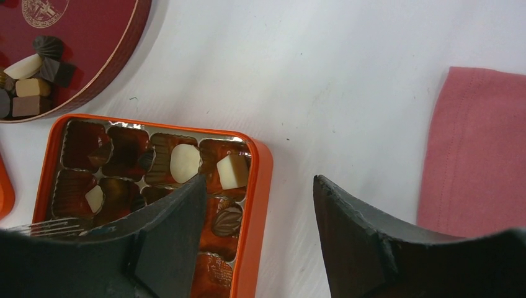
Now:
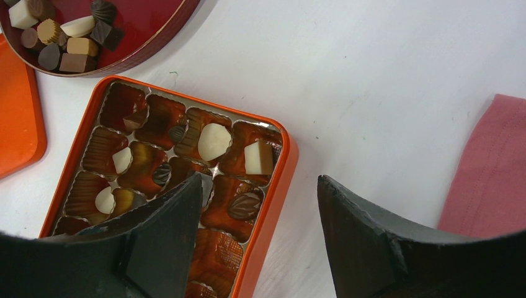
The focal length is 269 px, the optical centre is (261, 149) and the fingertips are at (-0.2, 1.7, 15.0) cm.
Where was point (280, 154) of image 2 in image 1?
[251, 164]
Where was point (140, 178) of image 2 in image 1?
[117, 213]
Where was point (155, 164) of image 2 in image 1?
[131, 195]
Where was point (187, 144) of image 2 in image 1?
[158, 171]
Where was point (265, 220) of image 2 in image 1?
[248, 232]
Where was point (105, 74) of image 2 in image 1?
[62, 113]
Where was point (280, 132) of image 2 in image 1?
[246, 143]
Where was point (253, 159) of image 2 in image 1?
[227, 174]
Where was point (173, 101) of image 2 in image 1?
[135, 129]
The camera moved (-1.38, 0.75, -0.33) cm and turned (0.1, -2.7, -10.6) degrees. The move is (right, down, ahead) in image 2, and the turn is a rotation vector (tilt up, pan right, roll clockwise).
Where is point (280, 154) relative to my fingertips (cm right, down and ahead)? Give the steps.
Same point in image 1: (251, 164)
Lens distortion: small
Without the rotation = (251, 164) rotated by (-0.1, 2.7, 10.6) degrees = (261, 164)
Disparity in x = 261 - 280 = -19 px
Pixels from centre = 261 - 261 = 0 px
Depth = (focal length * move right - pixels from centre * move ahead) / disparity = (269 * (-1.38) - 0 * (-0.33)) / (-19) = (-371.22 - 0) / (-19) = -371.22 / (-19) = 19.5 cm
Right of the camera = (x - centre x) * depth / focal length = (280 - 261) * 19.5 / 269 = 1.4 cm
Down from the camera = (y - centre y) * depth / focal length = (154 - 149) * 19.5 / 269 = 0.4 cm
From the fingertips = (right, down, depth) - fingertips = (1.4, 0.4, 19.5) - (-0.2, 1.7, 15.0) = (1.6, -1.3, 4.5) cm
Is that point where the fingertips would close? no
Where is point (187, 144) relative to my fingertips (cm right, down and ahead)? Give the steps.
Same point in image 1: (158, 171)
Lens distortion: small
Without the rotation = (158, 171) rotated by (-0.1, 2.7, 10.6) degrees = (170, 153)
Disparity in x = 170 - 187 = -17 px
Pixels from centre = 170 - 261 = -91 px
Depth = (focal length * move right - pixels from centre * move ahead) / disparity = (269 * (-1.38) - (-91) * (-0.33)) / (-17) = (-371.22 - 30.03) / (-17) = -401.25 / (-17) = 23.6 cm
Right of the camera = (x - centre x) * depth / focal length = (187 - 261) * 23.6 / 269 = -6.5 cm
Down from the camera = (y - centre y) * depth / focal length = (144 - 149) * 23.6 / 269 = -0.4 cm
From the fingertips = (right, down, depth) - fingertips = (-6.5, -0.4, 23.6) - (-0.2, 1.7, 15.0) = (-6.3, -2.1, 8.6) cm
Is that point where the fingertips would close? no
